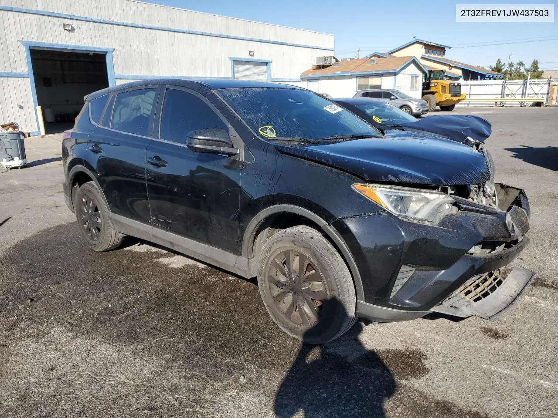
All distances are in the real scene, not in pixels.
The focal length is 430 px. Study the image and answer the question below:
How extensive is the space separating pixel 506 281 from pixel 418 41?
56288 millimetres

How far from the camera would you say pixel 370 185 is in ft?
8.32

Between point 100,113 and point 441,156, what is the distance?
351 cm

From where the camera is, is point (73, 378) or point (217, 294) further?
point (217, 294)

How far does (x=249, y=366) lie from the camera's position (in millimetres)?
2764

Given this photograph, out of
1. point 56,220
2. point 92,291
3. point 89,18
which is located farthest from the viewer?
point 89,18

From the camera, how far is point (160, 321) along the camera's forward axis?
3.35 metres

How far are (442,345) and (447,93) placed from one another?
107 feet

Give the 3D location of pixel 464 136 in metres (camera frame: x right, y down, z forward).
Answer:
(2.58, -1.00, 6.00)

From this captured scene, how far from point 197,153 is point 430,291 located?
78.4 inches

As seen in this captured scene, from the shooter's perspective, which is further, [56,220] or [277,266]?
[56,220]

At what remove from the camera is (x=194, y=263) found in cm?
452

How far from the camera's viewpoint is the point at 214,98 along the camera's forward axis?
11.3 feet

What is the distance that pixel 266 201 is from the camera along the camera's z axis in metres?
2.97

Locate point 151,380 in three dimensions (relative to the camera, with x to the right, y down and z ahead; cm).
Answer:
(-78, 105, 264)

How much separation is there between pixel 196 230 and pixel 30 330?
56.9 inches

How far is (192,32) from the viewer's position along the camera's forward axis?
2370 centimetres

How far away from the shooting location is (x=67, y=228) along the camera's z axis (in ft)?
19.5

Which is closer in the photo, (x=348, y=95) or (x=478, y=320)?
(x=478, y=320)

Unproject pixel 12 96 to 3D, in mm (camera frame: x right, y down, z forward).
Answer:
(-11196, -4722, 18219)

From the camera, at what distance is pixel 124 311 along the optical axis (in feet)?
11.6

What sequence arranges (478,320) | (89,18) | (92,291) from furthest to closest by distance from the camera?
(89,18) > (92,291) > (478,320)

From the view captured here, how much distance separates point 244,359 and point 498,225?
180 centimetres
